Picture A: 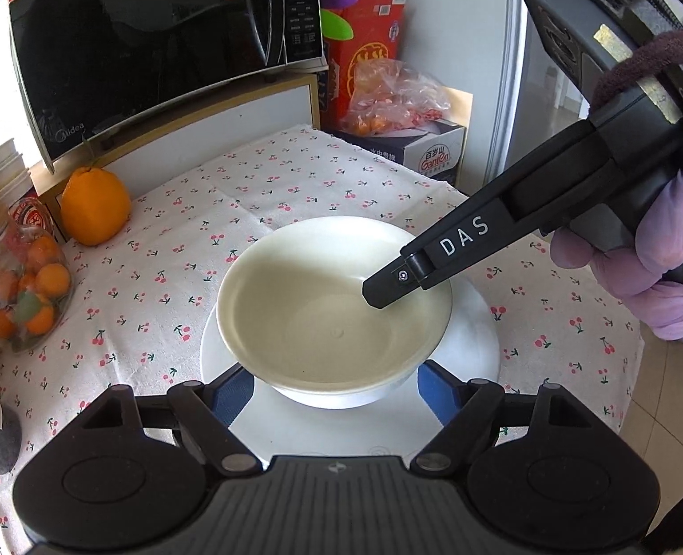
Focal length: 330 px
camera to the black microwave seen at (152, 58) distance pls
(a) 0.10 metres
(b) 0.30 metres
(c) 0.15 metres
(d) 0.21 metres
(b)
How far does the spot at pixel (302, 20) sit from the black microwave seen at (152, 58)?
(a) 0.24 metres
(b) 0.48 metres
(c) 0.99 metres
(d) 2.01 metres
(a)
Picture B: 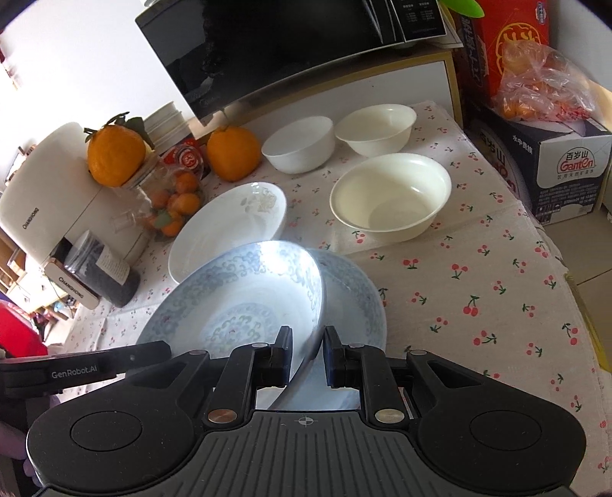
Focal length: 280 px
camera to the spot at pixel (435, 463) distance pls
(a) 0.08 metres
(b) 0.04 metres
(b)
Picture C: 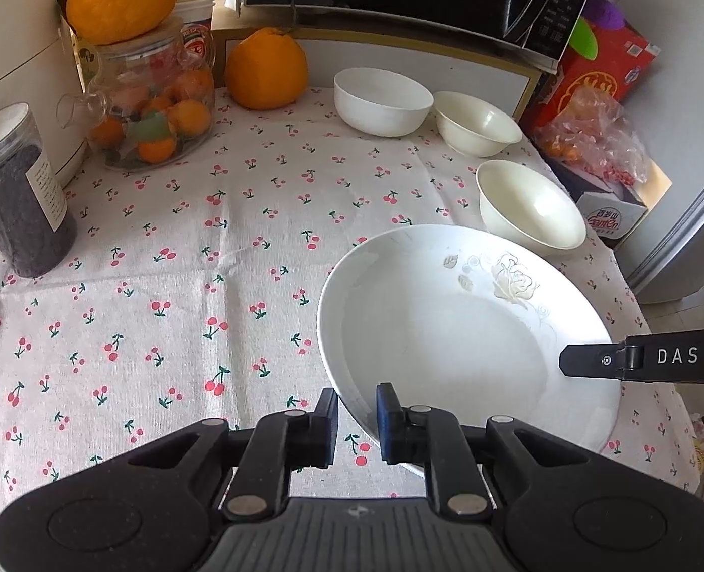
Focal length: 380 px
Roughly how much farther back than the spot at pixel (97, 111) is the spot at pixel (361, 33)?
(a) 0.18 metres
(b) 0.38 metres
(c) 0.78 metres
(a)
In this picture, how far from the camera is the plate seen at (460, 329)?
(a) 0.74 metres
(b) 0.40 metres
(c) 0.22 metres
(c)
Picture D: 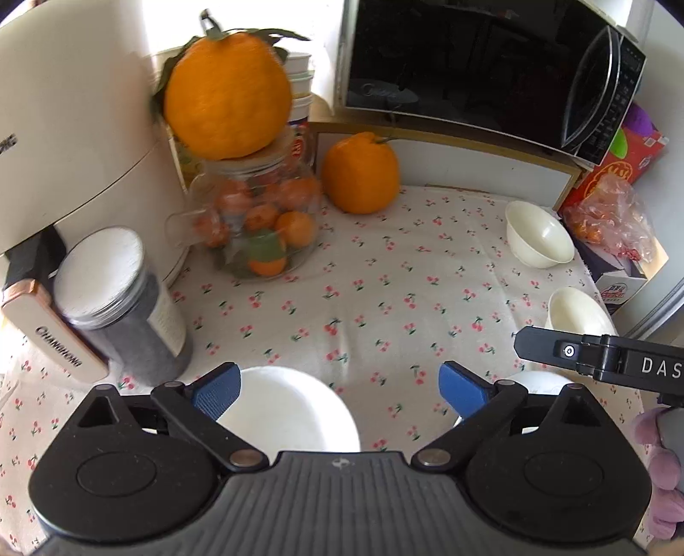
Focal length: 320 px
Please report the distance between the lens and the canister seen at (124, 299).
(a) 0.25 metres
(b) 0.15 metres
(b)
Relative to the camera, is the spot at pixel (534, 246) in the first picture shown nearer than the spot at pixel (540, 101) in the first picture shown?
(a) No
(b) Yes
(b)
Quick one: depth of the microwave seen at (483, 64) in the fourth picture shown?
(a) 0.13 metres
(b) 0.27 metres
(b)
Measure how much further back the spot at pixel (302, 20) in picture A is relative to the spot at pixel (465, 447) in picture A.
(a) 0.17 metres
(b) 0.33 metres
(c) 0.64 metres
(b)
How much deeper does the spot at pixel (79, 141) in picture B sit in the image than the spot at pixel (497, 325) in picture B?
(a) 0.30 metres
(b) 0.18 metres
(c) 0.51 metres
(b)
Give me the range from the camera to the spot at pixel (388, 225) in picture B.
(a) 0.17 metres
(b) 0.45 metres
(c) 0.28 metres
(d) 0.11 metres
(c)
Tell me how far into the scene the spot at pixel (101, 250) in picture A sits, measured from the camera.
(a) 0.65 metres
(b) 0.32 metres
(b)
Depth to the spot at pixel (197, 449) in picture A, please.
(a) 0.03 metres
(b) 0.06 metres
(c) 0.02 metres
(b)
